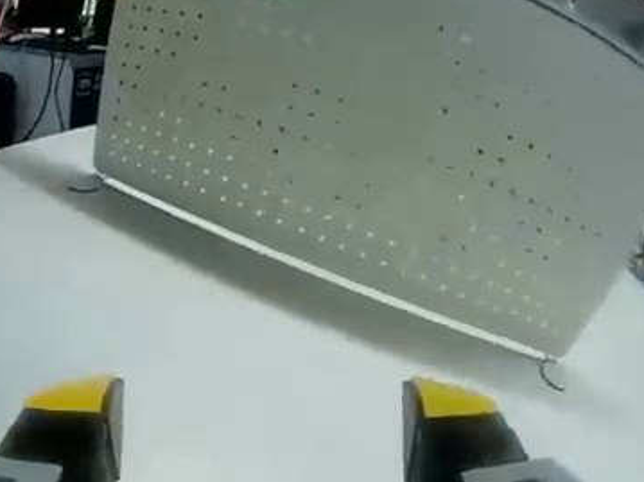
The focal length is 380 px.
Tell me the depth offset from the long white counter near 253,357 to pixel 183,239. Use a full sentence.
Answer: The depth gap between the long white counter near 253,357 and the farther pixel 183,239 is 118 millimeters.
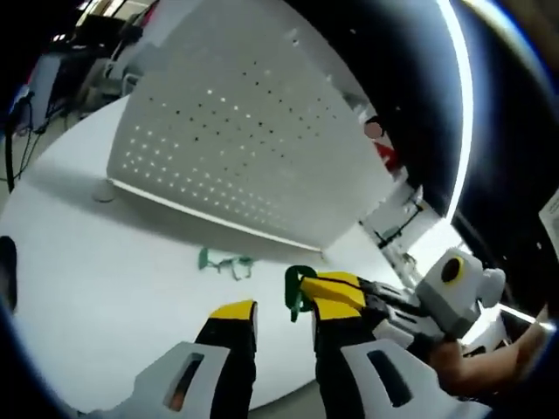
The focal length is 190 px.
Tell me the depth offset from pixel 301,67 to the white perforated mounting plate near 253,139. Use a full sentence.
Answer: The depth gap between pixel 301,67 and the farther white perforated mounting plate near 253,139 is 71 millimeters.
